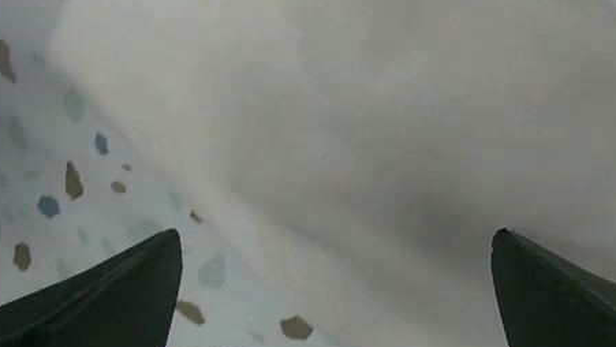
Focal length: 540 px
In the left-right direction, how far is the white fabric @ [348, 40] from the fingers? Roughly is fine. 4mm to the right
In gripper-forward terms, how far away is the white fabric @ [348, 40] from the tips? Roughly is fine. 67mm
